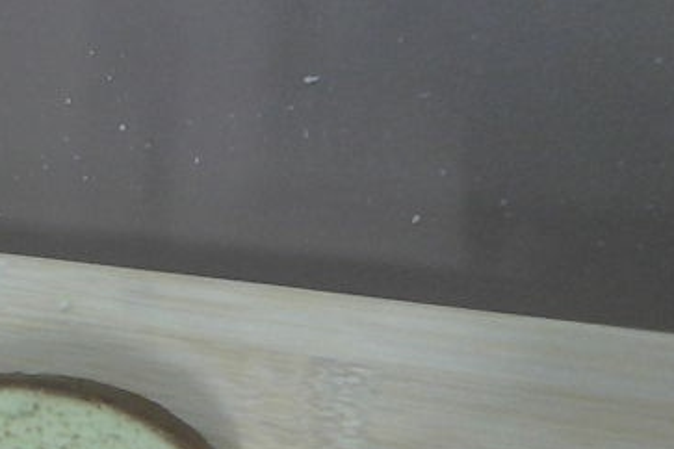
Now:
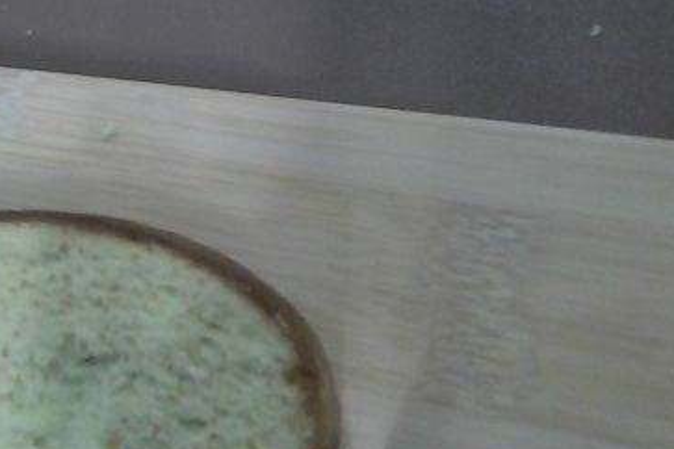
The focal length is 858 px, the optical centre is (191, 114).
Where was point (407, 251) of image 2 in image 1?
[285, 393]
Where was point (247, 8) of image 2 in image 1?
[166, 198]
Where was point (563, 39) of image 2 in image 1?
[393, 226]
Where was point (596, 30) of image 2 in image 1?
[416, 218]
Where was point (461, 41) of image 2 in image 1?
[322, 226]
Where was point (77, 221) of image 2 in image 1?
[44, 385]
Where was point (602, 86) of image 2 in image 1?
[421, 261]
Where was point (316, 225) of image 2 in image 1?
[221, 375]
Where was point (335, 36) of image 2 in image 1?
[231, 221]
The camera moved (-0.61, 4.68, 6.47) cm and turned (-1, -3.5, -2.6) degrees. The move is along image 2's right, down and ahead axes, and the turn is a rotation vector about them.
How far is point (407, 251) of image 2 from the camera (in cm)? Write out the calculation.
In image 1: (285, 393)
Lens distortion: small
Corrected for the turn = (285, 393) rotated by (1, 3.5, 2.6) degrees = (325, 384)
Disparity in y = 384 - 251 = 133 px
Pixels from centre = 384 - 114 = 270 px
Depth = (focal length * move down - pixels from centre * move ahead) / disparity = (858 * 4.68 - 270 * 6.47) / 133 = (4015.44 - 1746.9) / 133 = 2268.54 / 133 = 17.1 cm
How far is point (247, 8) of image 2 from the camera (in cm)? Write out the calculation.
In image 1: (166, 198)
Lens distortion: small
Corrected for the turn = (166, 198) rotated by (1, 3.5, 2.6) degrees = (215, 183)
Disparity in y = 183 - 8 = 175 px
Pixels from centre = 183 - 114 = 69 px
Depth = (focal length * move down - pixels from centre * move ahead) / disparity = (858 * 4.68 - 69 * 6.47) / 175 = (4015.44 - 446.43) / 175 = 3569.01 / 175 = 20.4 cm
